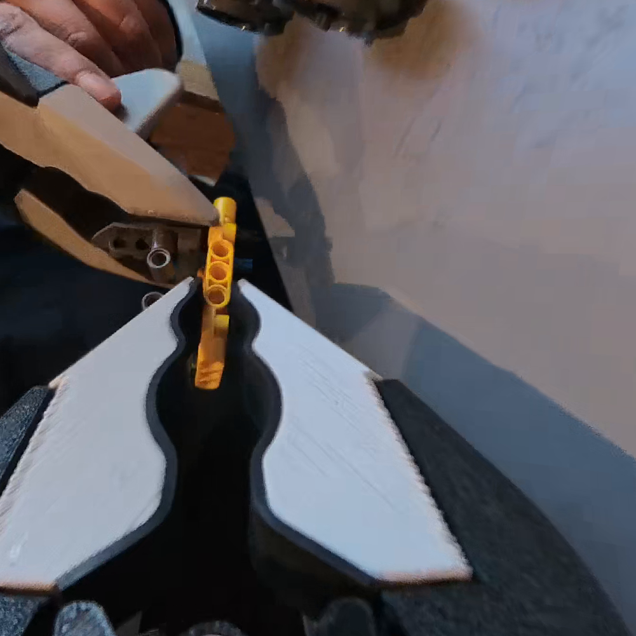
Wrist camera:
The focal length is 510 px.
point (318, 194) distance to camera: 19.2 cm
farther item, point (176, 42) vs point (326, 485): point (176, 42)
point (394, 445)/point (330, 307) farther from lens: point (330, 307)
point (267, 476) camera depth: 7.6 cm
depth at point (126, 555): 6.1 cm
